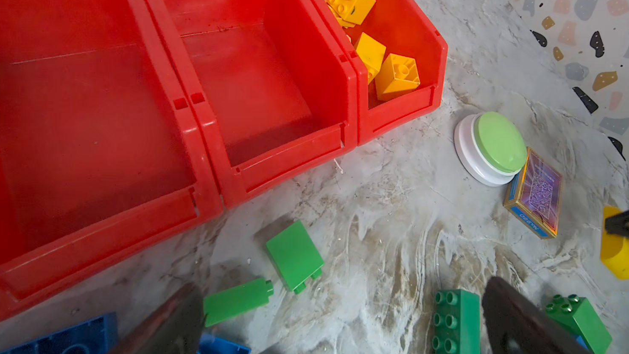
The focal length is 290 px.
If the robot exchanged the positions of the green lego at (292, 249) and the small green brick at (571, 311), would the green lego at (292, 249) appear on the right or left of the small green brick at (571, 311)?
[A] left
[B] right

B

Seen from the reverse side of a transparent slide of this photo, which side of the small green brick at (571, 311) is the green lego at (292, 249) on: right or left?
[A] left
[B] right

B

